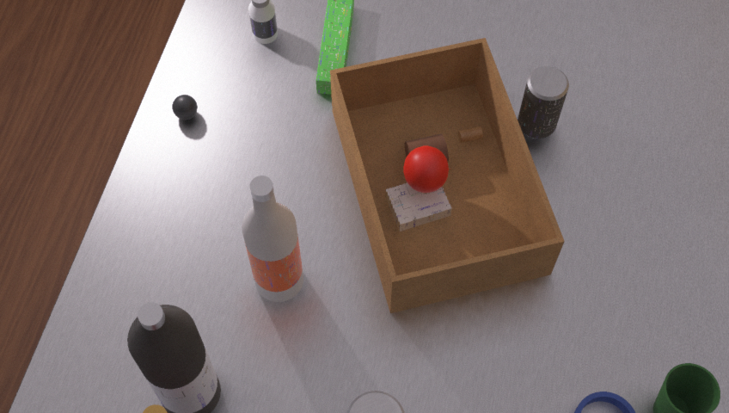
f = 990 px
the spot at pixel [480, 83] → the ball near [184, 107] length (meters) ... 0.50
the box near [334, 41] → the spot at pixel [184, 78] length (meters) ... 0.27
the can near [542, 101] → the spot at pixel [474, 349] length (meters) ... 0.40
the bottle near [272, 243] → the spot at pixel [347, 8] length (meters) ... 0.57
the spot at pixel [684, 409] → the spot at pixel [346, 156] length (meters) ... 0.65
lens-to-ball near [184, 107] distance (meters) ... 1.64
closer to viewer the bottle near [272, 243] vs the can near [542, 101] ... bottle
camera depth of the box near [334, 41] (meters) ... 1.71
